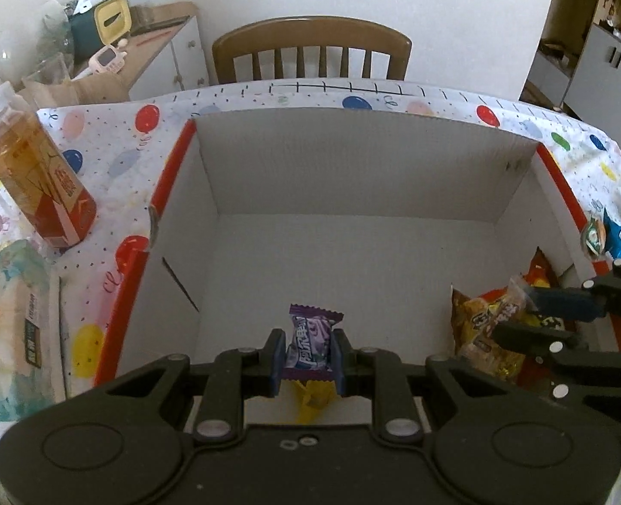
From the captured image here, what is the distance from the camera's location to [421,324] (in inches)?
8.87

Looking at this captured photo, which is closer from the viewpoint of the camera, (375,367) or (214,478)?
(214,478)

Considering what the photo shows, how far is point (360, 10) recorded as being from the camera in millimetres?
799

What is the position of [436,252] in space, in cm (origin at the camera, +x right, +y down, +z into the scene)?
(10.8, 0.0, 25.9)

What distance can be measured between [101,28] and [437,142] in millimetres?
799

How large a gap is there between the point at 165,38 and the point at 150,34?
0.320ft

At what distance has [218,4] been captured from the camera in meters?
0.74

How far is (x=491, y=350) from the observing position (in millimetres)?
164

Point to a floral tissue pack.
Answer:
(11, 321)

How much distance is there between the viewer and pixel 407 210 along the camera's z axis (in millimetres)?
272

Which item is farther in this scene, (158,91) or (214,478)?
(158,91)

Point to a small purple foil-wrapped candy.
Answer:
(309,344)

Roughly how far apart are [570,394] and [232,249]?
0.25m

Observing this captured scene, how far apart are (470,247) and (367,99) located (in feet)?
0.84

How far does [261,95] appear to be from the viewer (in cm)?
39.7

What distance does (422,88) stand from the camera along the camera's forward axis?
427 millimetres

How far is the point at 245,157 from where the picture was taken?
9.07 inches

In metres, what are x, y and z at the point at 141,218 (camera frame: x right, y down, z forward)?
(-0.166, -0.034, 0.282)

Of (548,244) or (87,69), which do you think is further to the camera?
(87,69)

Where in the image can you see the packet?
(489, 325)

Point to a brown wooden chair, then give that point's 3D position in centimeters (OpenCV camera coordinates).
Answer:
(312,32), at (0.3, -48.8, 59.2)
